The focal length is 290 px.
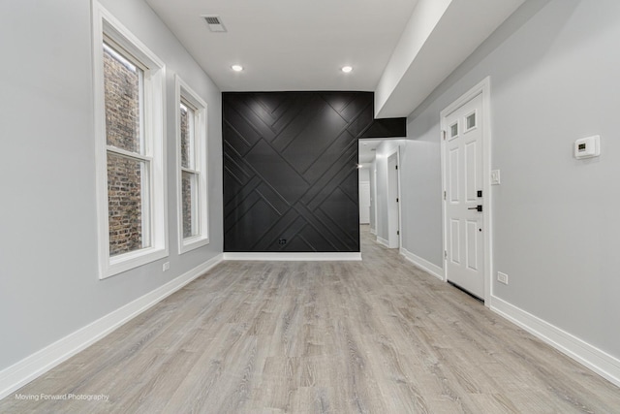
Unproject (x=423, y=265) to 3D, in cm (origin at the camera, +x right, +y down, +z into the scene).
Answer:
(177, 91, 449)

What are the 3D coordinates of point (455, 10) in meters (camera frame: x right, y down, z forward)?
(1.14, -1.54, 2.25)

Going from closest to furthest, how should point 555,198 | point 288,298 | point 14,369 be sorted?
point 14,369 < point 555,198 < point 288,298

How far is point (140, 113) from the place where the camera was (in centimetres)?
301

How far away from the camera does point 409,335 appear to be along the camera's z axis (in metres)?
2.18

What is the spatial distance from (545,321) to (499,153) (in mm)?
1419

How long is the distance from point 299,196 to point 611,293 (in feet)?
13.4

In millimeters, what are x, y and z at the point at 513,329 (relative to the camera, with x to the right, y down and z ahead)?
(1622, 971, 2295)

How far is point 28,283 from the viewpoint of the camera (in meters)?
1.63

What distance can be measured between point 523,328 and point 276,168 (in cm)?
406

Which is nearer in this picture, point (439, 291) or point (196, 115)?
point (439, 291)

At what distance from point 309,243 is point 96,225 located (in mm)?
3473

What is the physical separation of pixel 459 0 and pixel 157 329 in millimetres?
3436

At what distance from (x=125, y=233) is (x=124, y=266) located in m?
0.41

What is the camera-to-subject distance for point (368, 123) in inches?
204

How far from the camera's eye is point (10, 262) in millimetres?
1537

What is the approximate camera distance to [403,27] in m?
3.27

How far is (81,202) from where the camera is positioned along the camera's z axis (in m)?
2.03

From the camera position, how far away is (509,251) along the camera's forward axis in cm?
251

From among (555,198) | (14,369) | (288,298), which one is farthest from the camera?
(288,298)

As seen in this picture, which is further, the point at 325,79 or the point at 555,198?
the point at 325,79

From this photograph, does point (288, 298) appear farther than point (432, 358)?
Yes

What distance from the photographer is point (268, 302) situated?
2943mm
